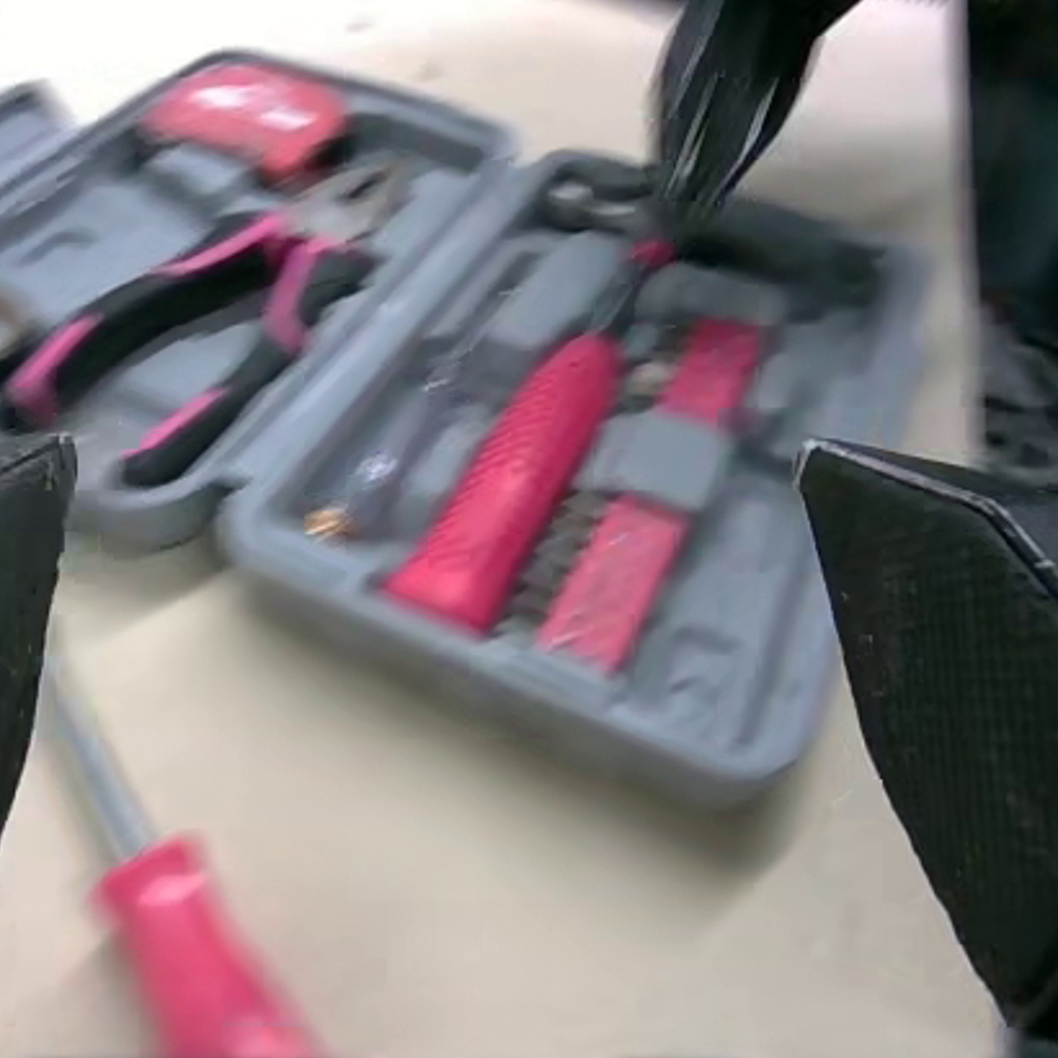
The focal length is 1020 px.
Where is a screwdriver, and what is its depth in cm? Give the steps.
Location: (218, 1010)
Endpoints: (99, 907), (199, 849)
Size in the image = √((199 - 99)² + (907 - 849)²) = 116 px
Physical size ≈ 1.8 cm
Depth = focal length × physical size / size in the image = 1020 × 1.8 / 116 = 15.8 cm
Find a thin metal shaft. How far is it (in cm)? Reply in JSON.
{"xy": [125, 829], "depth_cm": 18.3}
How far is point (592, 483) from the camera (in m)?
0.228
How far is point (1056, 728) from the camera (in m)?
0.063
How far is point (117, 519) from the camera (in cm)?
21.6
